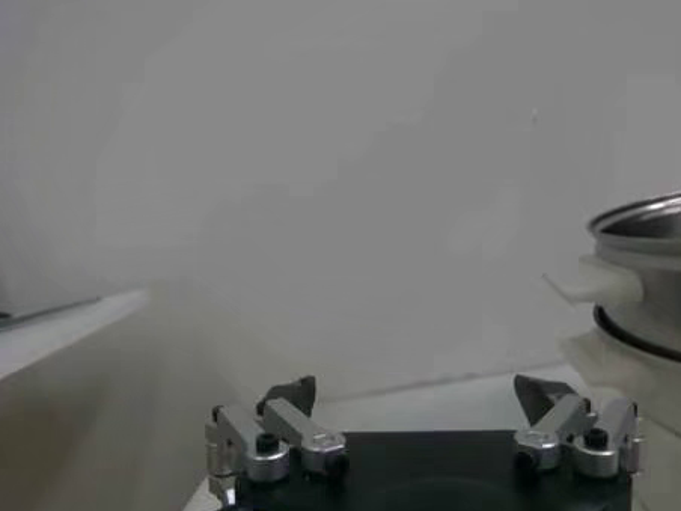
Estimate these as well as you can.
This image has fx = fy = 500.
[request] Depth-wise, which is further back, pixel 663,472 or pixel 396,320?
[reply] pixel 396,320
[request] From pixel 439,400, how far is pixel 571,294 in centimeters?
[reply] 35.5 cm
[request] the depth at pixel 454,189 in centimeters?
[reply] 62.9 cm
[request] Depth ordering question: pixel 413,272 in front of pixel 571,294 relative to the camera?
[reply] nope
